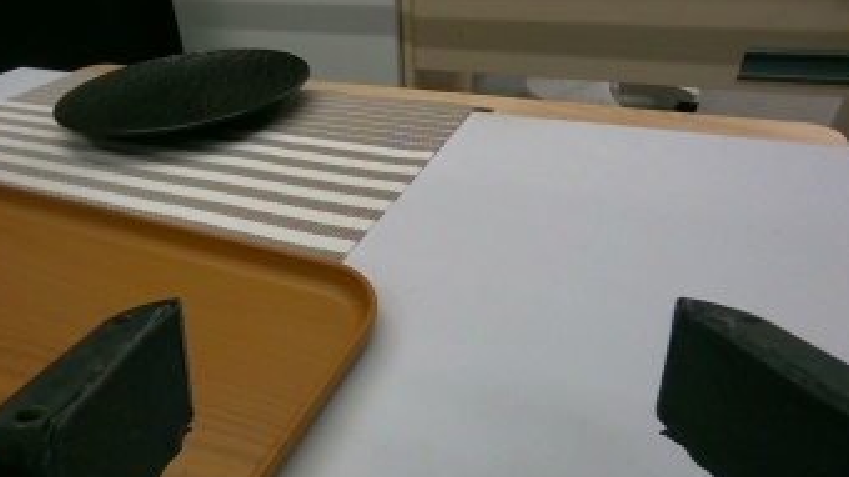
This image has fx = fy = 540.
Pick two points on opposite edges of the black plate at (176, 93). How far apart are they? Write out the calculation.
Physical span ≈ 20.4 cm
Edges: (57, 118), (309, 68)
Apparent span = √((309 - 57)² + (118 - 68)²) = 257 px
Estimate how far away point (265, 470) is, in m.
0.164
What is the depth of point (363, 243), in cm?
28.3
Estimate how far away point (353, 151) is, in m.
0.373
